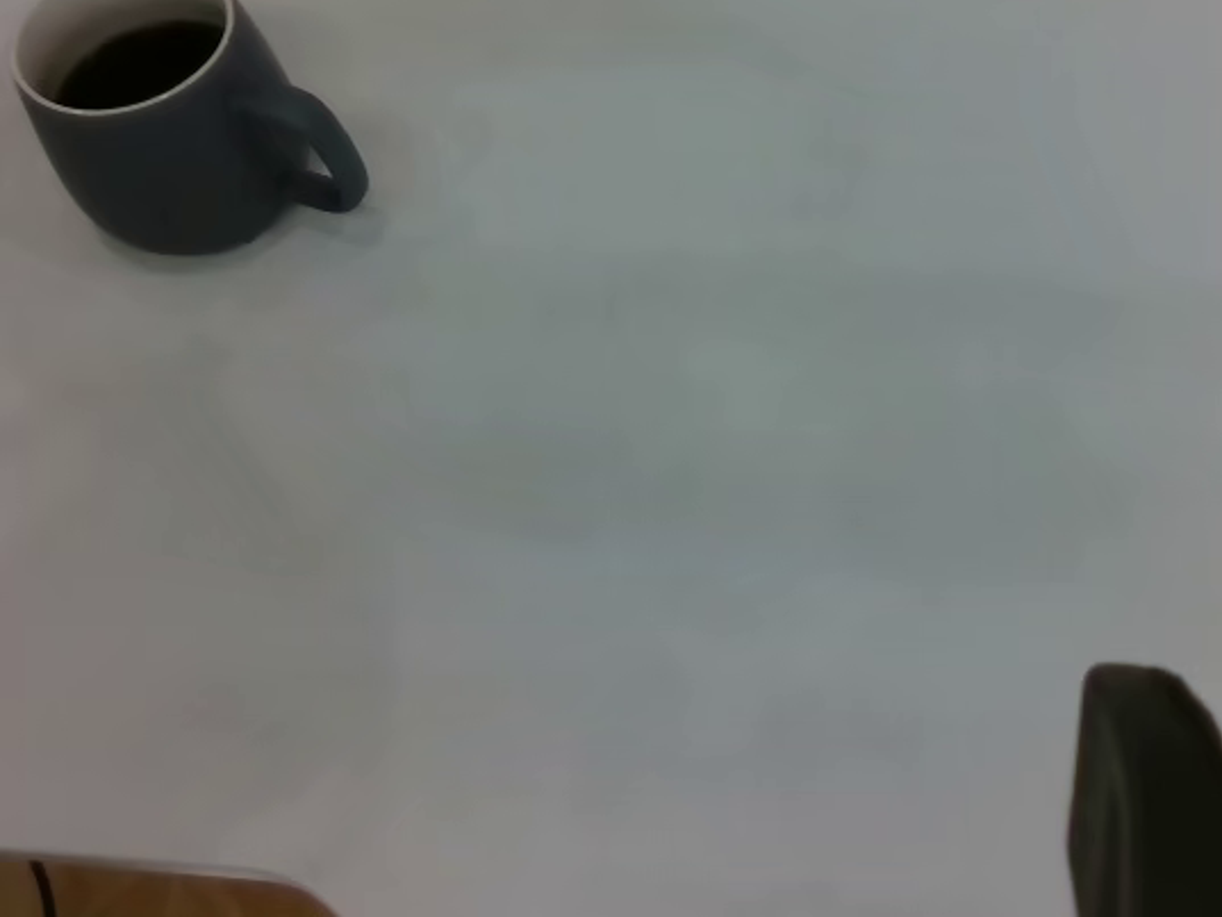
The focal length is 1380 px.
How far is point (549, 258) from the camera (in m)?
0.58
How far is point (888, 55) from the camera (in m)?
0.63
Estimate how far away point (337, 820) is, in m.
0.46
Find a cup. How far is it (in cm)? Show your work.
Pixel: (160, 167)
Endpoints: (78, 202), (267, 45)
Size in the image = sqrt((267 - 78)^2 + (202 - 45)^2) = 246 px
Real size: about 9.9 cm
Depth = focal length * real size / size in the image = 1380 * 9.9 / 246 = 55.5 cm
